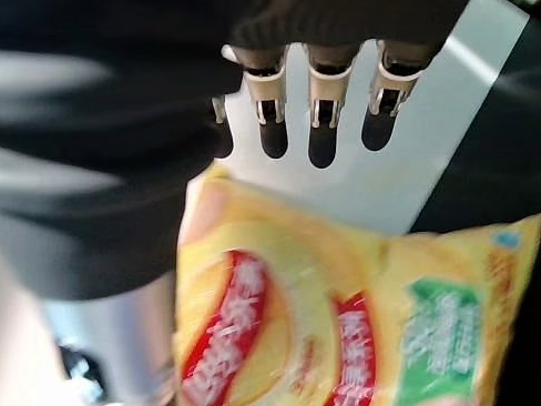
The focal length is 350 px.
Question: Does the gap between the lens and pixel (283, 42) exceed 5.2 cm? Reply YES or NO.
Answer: YES

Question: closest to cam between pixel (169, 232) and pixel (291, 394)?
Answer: pixel (169, 232)

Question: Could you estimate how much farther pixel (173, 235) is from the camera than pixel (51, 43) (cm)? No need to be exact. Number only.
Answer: 2

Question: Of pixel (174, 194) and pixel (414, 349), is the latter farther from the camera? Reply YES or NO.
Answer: YES

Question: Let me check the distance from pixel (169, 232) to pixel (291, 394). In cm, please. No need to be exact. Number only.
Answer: 14

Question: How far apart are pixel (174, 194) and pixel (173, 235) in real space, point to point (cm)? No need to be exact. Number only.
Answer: 1

